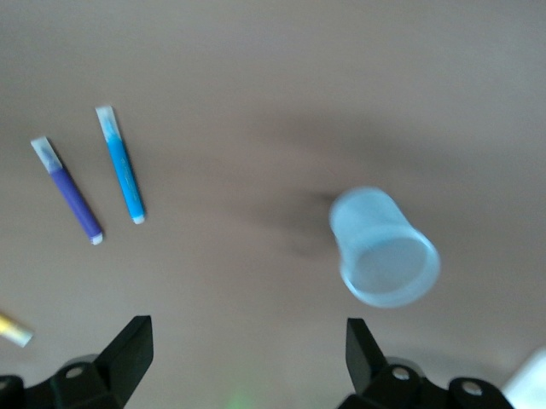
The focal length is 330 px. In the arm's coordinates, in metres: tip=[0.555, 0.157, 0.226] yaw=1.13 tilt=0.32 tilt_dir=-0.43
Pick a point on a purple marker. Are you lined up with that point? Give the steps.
Purple marker: pixel (60, 175)
Going straight down, the gripper lands at: (262, 174)
Error right in the image ≈ -0.223 m
Error up in the image ≈ 0.003 m
Image right, in the arm's axes = (cos(yaw), sin(yaw)) = (cos(1.13), sin(1.13)) = (0.427, 0.904)
Image up, in the arm's axes = (-sin(yaw), cos(yaw)) = (-0.904, 0.427)
Move = error right × image right + error up × image up = -0.223 × (0.427, 0.904) + 0.003 × (-0.904, 0.427) = (-0.098, -0.200) m
Target = tip + move = (0.555, 0.157) + (-0.098, -0.200) = (0.457, -0.043) m
Length of the move = √((-0.098)² + (-0.200)²) = 0.223 m
Lined up (within 0.02 m)? 0.223 ≥ 0.02, so no
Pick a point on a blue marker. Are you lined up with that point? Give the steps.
Blue marker: pixel (105, 112)
Going straight down, the gripper lands at: (262, 174)
Error right in the image ≈ -0.160 m
Error up in the image ≈ 0.069 m
Image right, in the arm's axes = (cos(yaw), sin(yaw)) = (cos(1.13), sin(1.13)) = (0.427, 0.904)
Image up, in the arm's axes = (-sin(yaw), cos(yaw)) = (-0.904, 0.427)
Move = error right × image right + error up × image up = -0.160 × (0.427, 0.904) + 0.069 × (-0.904, 0.427) = (-0.131, -0.115) m
Target = tip + move = (0.555, 0.157) + (-0.131, -0.115) = (0.424, 0.042) m
Length of the move = √((-0.131)² + (-0.115)²) = 0.174 m
Lined up (within 0.02 m)? 0.174 ≥ 0.02, so no
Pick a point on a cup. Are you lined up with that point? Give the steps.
Cup: pixel (372, 216)
Going straight down, the gripper lands at: (262, 174)
Error right in the image ≈ 0.112 m
Error up in the image ≈ -0.030 m
Image right, in the arm's axes = (cos(yaw), sin(yaw)) = (cos(1.13), sin(1.13)) = (0.427, 0.904)
Image up, in the arm's axes = (-sin(yaw), cos(yaw)) = (-0.904, 0.427)
Move = error right × image right + error up × image up = 0.112 × (0.427, 0.904) + (-0.030) × (-0.904, 0.427) = (0.075, 0.088) m
Target = tip + move = (0.555, 0.157) + (0.075, 0.088) = (0.630, 0.245) m
Length of the move = √(0.075² + 0.088²) = 0.116 m
Lined up (within 0.02 m)? 0.116 ≥ 0.02, so no
